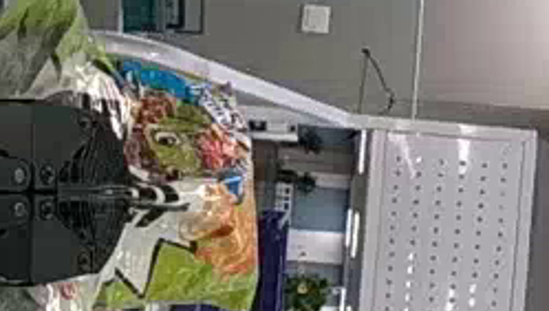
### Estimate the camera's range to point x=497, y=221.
0.55 metres

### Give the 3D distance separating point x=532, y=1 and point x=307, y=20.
1.03 metres

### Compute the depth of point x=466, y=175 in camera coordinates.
0.56 metres

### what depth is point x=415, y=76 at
2.17 metres

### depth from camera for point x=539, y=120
2.33 metres

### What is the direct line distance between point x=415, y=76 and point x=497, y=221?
1.71 metres

